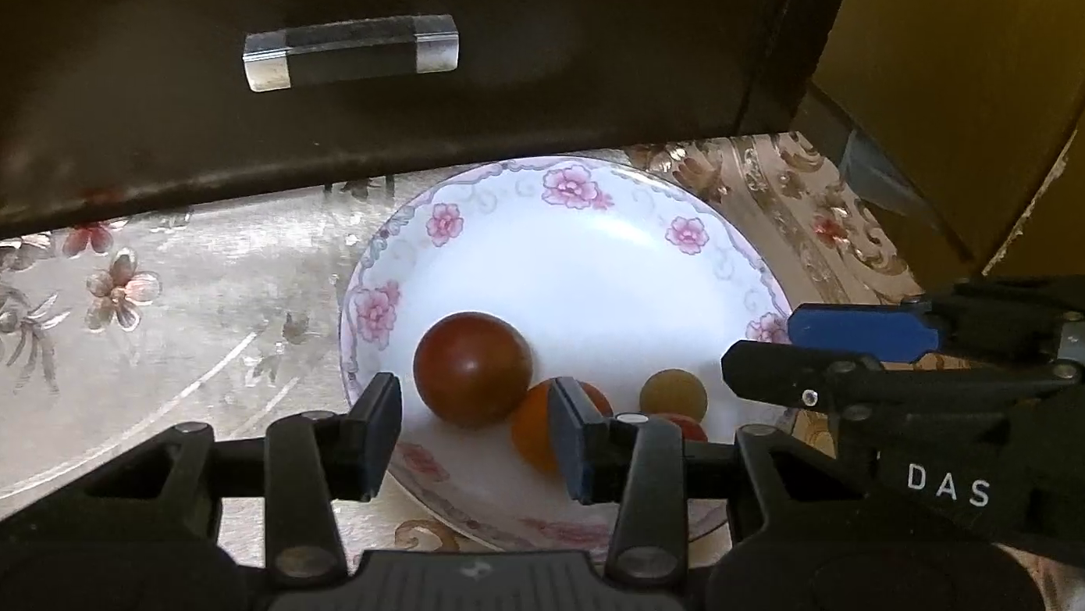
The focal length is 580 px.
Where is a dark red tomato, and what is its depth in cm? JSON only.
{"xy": [471, 361], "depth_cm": 18.9}
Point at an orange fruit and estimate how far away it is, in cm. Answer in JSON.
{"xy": [528, 428], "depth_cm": 18.5}
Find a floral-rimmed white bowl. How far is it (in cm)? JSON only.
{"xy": [624, 280], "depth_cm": 25.4}
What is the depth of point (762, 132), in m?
0.33
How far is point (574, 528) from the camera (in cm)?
17.4
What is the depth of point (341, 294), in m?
0.25
